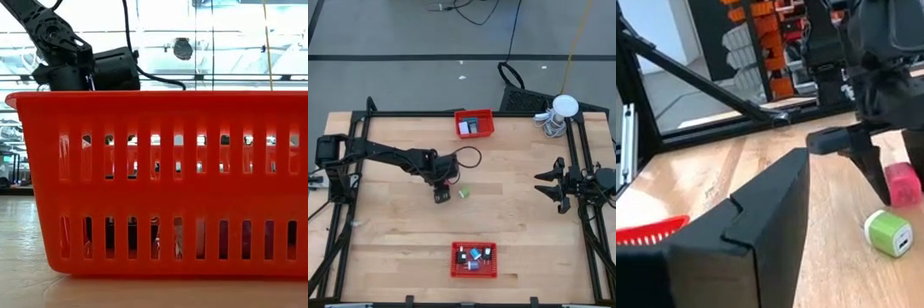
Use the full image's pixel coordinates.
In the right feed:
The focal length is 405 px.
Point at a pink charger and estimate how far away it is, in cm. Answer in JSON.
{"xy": [902, 183], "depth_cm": 42.7}
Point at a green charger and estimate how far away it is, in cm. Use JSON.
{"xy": [886, 233], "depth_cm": 35.6}
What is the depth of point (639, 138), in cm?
71.5
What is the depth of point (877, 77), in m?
0.413
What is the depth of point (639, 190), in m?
0.597
